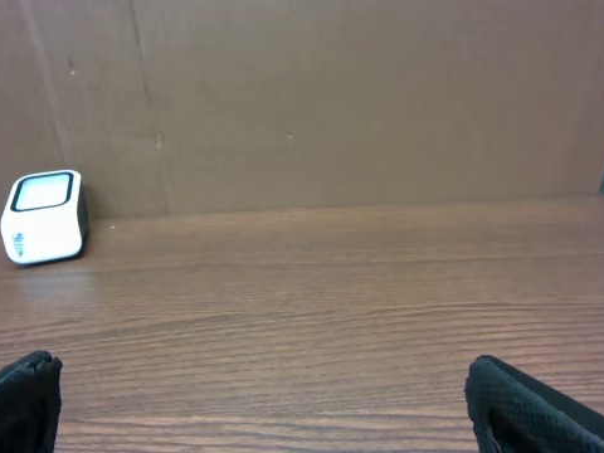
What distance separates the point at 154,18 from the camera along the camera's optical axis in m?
0.52

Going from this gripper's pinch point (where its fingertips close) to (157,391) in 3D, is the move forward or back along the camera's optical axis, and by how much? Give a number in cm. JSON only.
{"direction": "forward", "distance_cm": 22.5}

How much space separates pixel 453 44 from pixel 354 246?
0.978 feet

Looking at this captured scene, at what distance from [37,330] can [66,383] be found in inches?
3.73

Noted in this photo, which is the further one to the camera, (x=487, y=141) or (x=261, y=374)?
(x=487, y=141)

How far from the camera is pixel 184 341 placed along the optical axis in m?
0.37

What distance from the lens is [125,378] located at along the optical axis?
1.089 feet

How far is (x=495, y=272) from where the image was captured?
1.540 feet

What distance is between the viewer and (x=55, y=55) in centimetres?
52.6

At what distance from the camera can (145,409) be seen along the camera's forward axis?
30.4 centimetres

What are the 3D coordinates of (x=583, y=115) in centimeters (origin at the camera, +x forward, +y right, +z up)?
(60.4, 39.8, 15.8)

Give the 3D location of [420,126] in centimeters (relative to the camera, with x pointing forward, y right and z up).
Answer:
(59.8, 16.9, 14.4)

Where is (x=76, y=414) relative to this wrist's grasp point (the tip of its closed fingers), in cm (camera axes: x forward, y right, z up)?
(20.4, -16.6, -11.0)

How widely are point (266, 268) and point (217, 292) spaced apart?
0.07 metres

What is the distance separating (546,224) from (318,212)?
310 millimetres

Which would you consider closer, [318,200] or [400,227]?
[400,227]

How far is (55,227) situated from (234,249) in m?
0.23

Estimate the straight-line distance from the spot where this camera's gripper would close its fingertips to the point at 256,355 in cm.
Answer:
27.4

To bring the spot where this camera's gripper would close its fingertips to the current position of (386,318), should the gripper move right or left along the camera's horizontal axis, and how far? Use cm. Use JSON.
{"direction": "right", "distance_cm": 8.8}

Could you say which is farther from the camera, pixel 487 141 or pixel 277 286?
pixel 487 141

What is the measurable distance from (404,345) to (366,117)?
342 millimetres

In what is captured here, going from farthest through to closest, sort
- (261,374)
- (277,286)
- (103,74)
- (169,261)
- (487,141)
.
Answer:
(487,141)
(103,74)
(169,261)
(277,286)
(261,374)

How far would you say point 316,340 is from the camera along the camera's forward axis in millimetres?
372

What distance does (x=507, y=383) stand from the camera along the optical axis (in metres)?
0.09

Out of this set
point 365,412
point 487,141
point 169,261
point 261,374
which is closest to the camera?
point 365,412

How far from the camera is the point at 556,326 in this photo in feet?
1.27

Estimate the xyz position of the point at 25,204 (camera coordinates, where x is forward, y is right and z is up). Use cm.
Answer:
(50.0, -35.7, 2.8)
